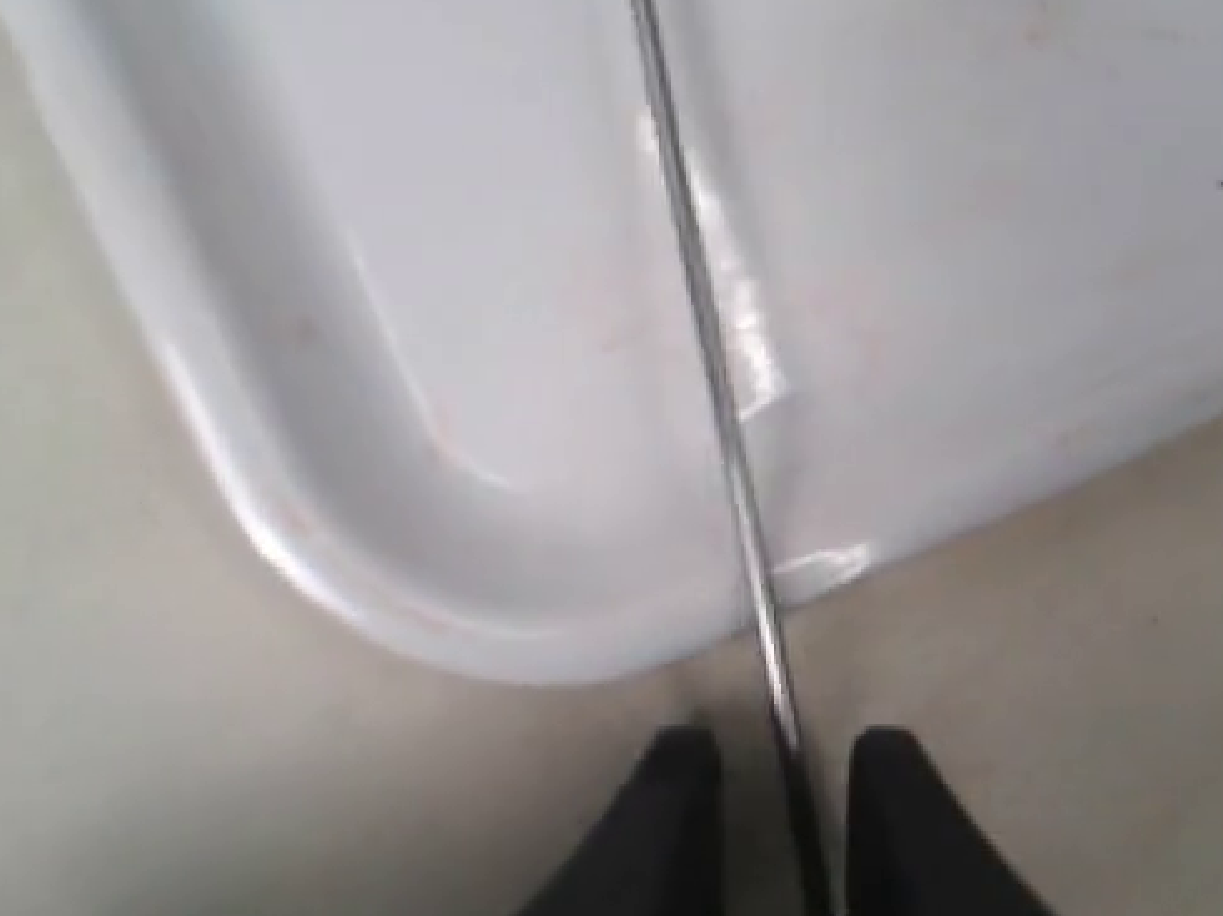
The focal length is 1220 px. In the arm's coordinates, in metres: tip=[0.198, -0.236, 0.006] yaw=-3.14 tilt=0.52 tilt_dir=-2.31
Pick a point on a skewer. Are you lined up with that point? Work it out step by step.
Skewer: pixel (712, 370)
Going straight down, the gripper lands at: (772, 802)
Offset right in the picture ≈ -0.005 m
Offset up in the picture ≈ 0.044 m
Picture right, in the arm's axes = (cos(yaw), sin(yaw)) = (cos(-3.14), sin(-3.14)) = (-1.000, -0.002)
Picture up, in the arm's axes = (-sin(yaw), cos(yaw)) = (0.002, -1.000)
Move = offset right × picture right + offset up × picture up = -0.005 × (-1.000, -0.002) + 0.044 × (0.002, -1.000) = (0.005, -0.044) m
Goal = tip + move = (0.198, -0.236) + (0.005, -0.044) = (0.203, -0.280) m
Distance to move = √(0.005² + (-0.044)²) = 0.044 m
Lined up (within 0.02 m)? 0.044 ≥ 0.02, so no
